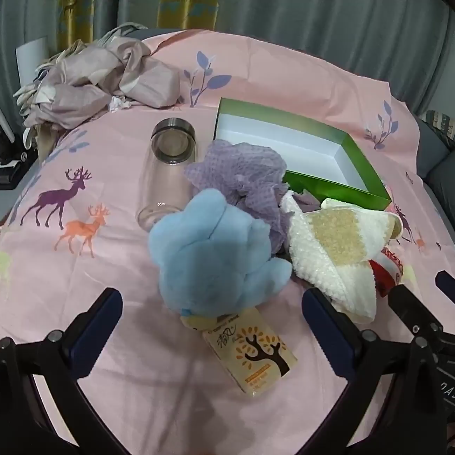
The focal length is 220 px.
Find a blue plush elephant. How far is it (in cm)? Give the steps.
Position in the image: (210, 250)
Edges: (159, 288), (268, 225)
Apparent size = sqrt((268 - 159)^2 + (288 - 225)^2) = 126 px
Actual size ≈ 9.4 cm
Distance from the camera = focal length * actual size / apparent size = 220 * 9.4 / 126 = 16.4 cm
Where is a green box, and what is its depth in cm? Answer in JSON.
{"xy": [325, 163], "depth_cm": 37.9}
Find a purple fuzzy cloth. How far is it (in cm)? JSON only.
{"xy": [247, 173], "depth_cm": 16.9}
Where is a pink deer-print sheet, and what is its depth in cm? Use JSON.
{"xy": [162, 392], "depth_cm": 13.8}
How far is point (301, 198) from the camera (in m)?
0.230
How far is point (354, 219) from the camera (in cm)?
19.2
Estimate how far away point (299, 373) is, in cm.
15.8
